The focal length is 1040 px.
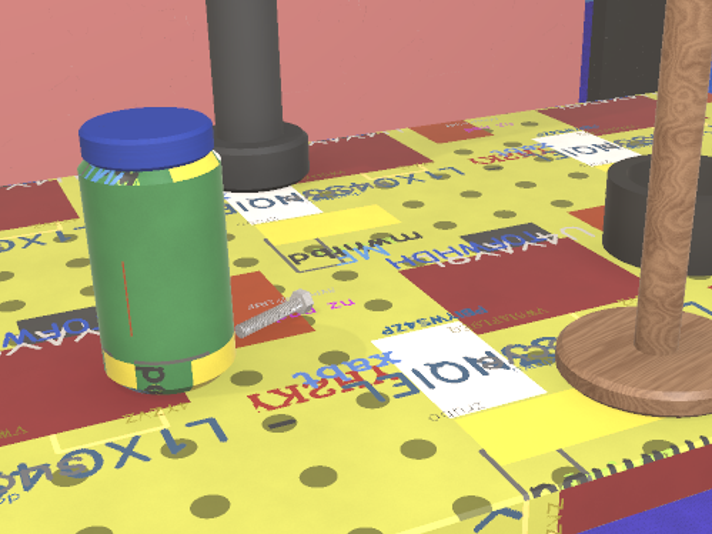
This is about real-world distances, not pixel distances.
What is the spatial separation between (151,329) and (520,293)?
231 mm

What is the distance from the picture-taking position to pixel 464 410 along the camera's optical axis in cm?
50.1

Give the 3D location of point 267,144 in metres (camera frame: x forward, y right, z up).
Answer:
(0.798, -0.067, 0.093)

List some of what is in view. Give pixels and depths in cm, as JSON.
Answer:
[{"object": "jar", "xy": [157, 247], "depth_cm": 48.5}, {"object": "bolt", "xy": [277, 313], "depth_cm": 58.6}]

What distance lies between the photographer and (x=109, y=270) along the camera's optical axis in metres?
0.495

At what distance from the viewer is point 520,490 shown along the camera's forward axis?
440mm

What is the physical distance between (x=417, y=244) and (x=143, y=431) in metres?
0.267

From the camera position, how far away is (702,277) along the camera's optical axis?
638 mm

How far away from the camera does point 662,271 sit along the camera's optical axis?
0.500 meters

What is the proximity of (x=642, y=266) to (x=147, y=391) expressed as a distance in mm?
251

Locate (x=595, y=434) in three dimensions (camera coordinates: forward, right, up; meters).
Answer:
(0.478, 0.110, -0.077)

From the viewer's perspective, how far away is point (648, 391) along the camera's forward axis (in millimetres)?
486

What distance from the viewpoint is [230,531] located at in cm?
41.9

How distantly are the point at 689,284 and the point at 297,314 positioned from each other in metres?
0.238

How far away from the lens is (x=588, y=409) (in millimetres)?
499
